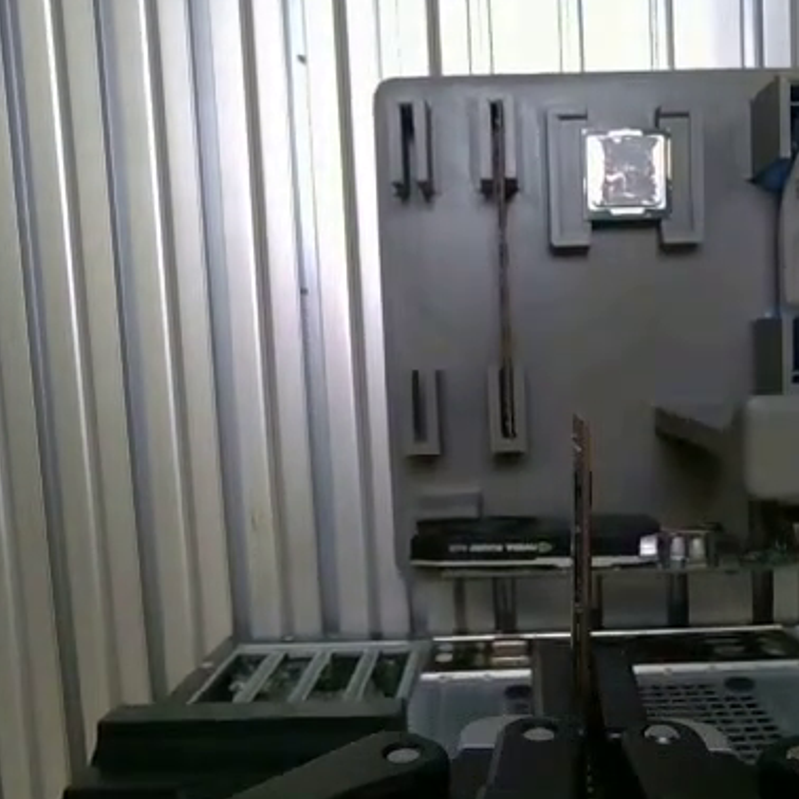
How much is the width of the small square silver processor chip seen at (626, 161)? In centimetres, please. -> About 3.4 centimetres, judging by the image.
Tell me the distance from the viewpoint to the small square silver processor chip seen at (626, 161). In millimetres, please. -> Roughly 342 millimetres from the viewpoint.
